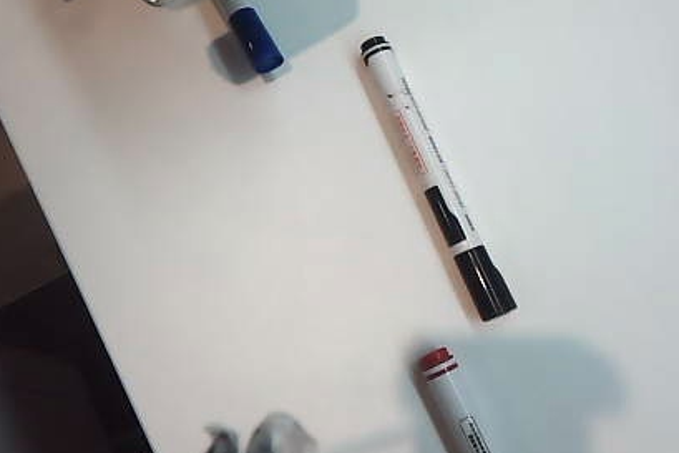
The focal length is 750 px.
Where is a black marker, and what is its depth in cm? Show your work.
Location: (485, 286)
Edges: (366, 40), (500, 314)
Span in pixels = √((500 - 366)² + (314 - 40)²) = 305 px
True span ≈ 14.6 cm
Depth = focal length × true span / span in pixels = 750 × 14.6 / 305 = 35.9 cm
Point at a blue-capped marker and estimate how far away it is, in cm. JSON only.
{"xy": [243, 17], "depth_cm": 37.5}
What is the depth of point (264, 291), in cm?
35.6
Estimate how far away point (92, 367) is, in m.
0.955
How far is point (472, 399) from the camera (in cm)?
33.4
